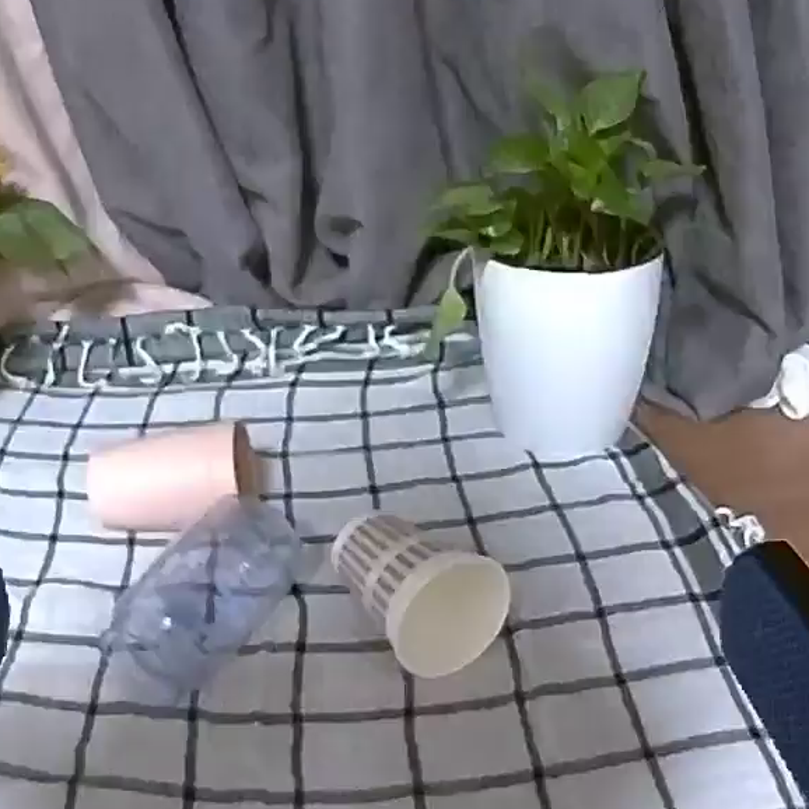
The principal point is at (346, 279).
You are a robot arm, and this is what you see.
What is the camera-relative position of the white potted plant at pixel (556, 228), in cm, with the axes x right, y down, z forward?
(13.8, -5.1, 59.7)
Output the position of the patterned paper cup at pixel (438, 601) relative to the camera: x, y, z in cm, axes x right, y down, z forward.
(4.0, 15.6, 42.9)
